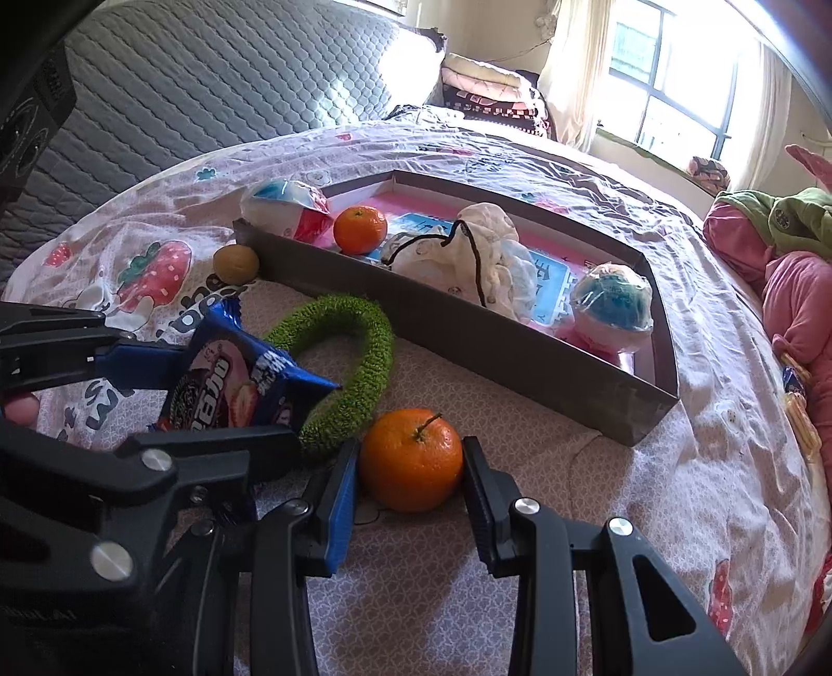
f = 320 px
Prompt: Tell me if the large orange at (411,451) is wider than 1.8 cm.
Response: Yes

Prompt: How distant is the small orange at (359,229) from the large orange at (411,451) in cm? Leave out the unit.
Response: 16.8

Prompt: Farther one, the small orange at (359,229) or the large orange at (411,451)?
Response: small orange

